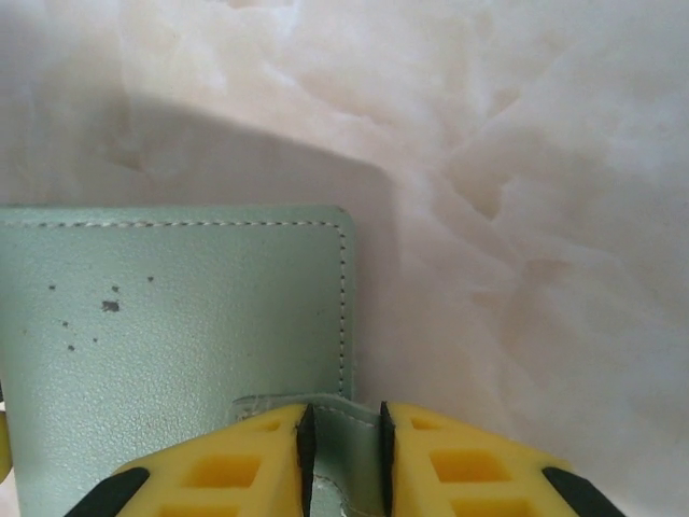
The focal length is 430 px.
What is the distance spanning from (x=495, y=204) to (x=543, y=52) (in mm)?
29

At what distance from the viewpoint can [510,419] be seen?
9.4 cm

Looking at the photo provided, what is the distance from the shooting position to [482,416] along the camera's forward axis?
0.312 feet

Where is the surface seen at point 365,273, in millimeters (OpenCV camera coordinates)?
(5, 2, 96)

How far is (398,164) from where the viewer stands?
0.296ft

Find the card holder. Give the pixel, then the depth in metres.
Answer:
(182, 333), 0.093 metres

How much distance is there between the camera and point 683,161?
77 mm

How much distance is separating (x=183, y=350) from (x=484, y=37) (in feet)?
0.296

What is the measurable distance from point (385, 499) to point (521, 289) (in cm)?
5.3

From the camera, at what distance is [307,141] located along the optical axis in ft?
0.310

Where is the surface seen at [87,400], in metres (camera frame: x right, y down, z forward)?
(-0.059, 0.031, 0.096)

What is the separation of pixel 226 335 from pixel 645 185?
0.089m

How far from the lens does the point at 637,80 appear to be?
76mm

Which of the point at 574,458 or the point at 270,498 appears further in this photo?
the point at 574,458

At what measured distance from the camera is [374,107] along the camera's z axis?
8.9cm

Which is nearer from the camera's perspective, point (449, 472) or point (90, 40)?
point (449, 472)

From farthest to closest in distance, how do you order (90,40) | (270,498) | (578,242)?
(90,40), (578,242), (270,498)

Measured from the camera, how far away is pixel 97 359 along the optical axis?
94mm
